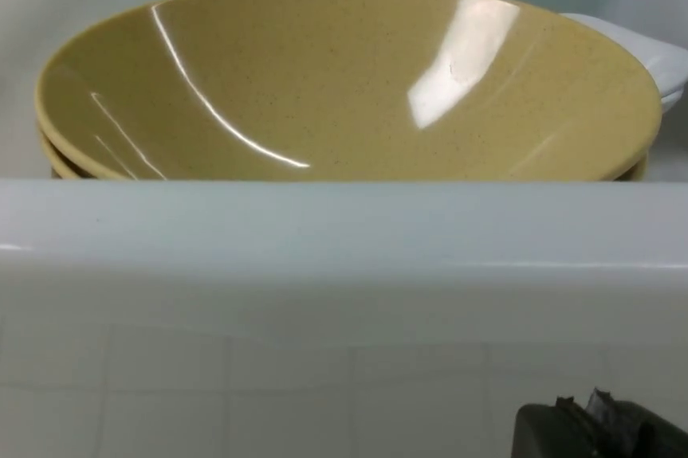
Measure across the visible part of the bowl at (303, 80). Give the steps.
Physical size ≈ 22.1 cm
Opposite edges: (39, 80), (651, 80)
Apparent size = 651 - 39 = 612 px
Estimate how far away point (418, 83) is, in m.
0.350
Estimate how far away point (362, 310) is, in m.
0.138
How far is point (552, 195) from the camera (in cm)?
14.8
